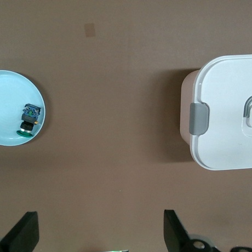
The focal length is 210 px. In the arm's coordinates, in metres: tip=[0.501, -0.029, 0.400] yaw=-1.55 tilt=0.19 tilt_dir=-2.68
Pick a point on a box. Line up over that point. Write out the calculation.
Box: pixel (234, 110)
Spot straight below the gripper: (98, 117)
Error right in the picture ~ 0.272 m
Error up in the picture ~ 0.034 m
Picture right, in the arm's axes = (cos(yaw), sin(yaw)) = (cos(-1.55), sin(-1.55)) = (0.021, -1.000)
Picture up, in the arm's axes = (-sin(yaw), cos(yaw)) = (1.000, 0.021)
Move = error right * picture right + error up * picture up = 0.272 * (0.021, -1.000) + 0.034 * (1.000, 0.021) = (0.040, -0.271) m
Goal = tip + move = (0.501, -0.029) + (0.040, -0.271) = (0.541, -0.300) m
Length of the move = sqrt(0.040**2 + (-0.271)**2) = 0.274 m
Lined up before moving (within 0.02 m)? 0.274 >= 0.02, so no
